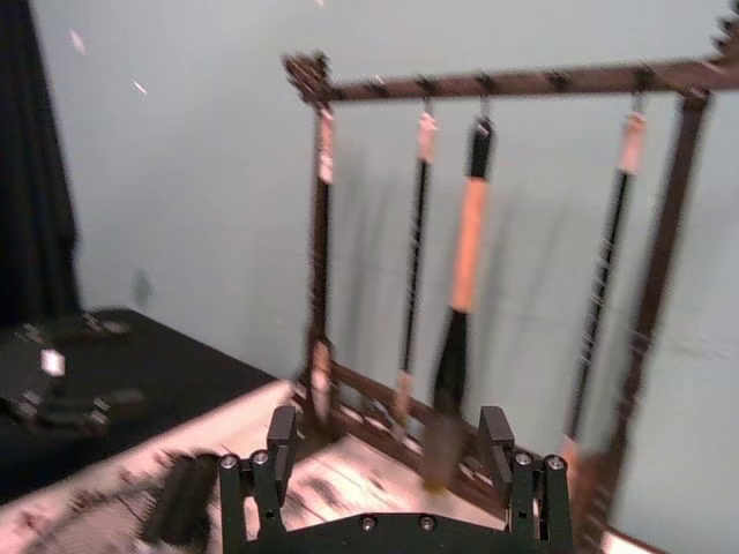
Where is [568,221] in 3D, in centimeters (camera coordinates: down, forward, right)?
(-5.1, 39.9, 17.5)

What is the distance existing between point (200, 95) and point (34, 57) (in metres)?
0.477

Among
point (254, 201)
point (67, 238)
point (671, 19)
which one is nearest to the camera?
point (671, 19)

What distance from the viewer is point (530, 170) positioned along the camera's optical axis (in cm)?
41.5

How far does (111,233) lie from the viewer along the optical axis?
0.936 metres

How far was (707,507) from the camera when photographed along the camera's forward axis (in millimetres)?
402

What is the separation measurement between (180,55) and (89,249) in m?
0.557

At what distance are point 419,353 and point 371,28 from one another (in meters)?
0.370

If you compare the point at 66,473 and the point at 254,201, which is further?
the point at 254,201

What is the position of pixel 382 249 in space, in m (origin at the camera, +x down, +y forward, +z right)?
(-0.034, 0.540, 0.015)

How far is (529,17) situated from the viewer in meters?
0.407

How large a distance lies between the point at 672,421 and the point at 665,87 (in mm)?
300

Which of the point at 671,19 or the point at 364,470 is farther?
the point at 364,470

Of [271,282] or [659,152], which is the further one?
[271,282]

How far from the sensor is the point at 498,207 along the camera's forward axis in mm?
439

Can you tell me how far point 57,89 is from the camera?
0.931 metres

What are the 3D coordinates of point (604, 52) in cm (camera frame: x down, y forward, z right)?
(-19.1, 38.0, 19.8)

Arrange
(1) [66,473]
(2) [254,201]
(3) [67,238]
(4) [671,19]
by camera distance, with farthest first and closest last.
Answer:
(3) [67,238] → (2) [254,201] → (1) [66,473] → (4) [671,19]

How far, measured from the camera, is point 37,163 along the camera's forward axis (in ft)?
2.941

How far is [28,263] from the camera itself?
2.996ft

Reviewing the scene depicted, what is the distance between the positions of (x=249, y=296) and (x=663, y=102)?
0.576 meters

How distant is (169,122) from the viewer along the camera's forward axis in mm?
729

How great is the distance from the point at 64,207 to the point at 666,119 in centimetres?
106.6
